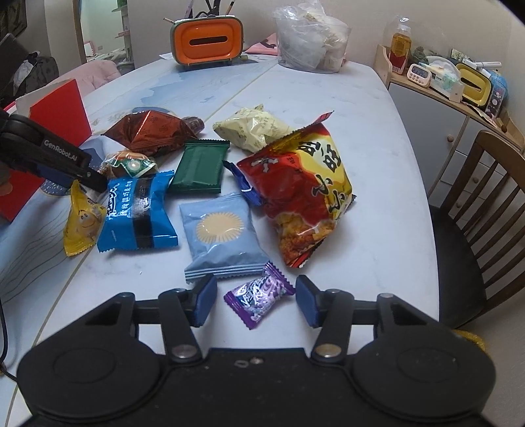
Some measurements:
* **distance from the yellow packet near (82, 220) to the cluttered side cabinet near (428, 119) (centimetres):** 83
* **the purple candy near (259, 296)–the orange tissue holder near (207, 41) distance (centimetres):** 63
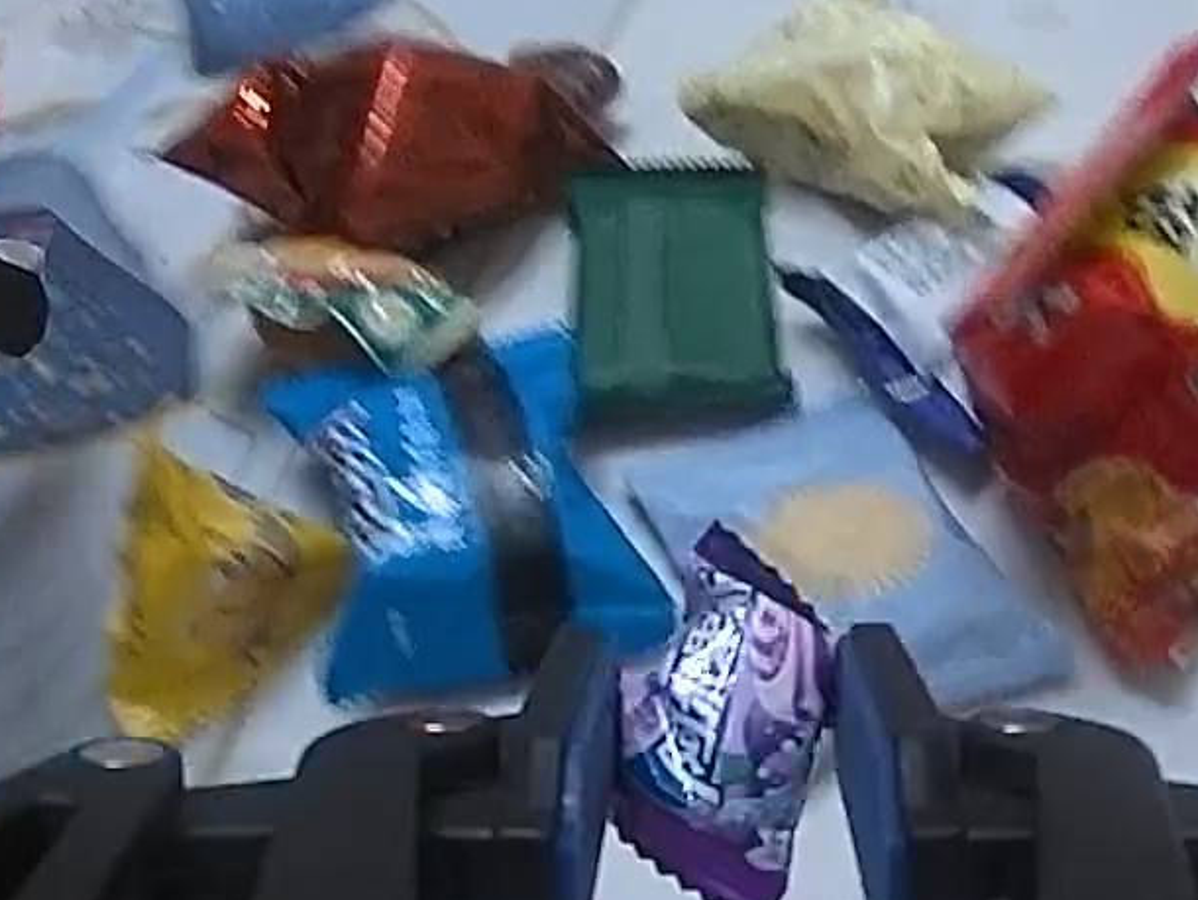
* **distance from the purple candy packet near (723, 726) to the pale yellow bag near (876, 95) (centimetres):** 23
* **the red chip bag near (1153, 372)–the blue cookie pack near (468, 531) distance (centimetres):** 13
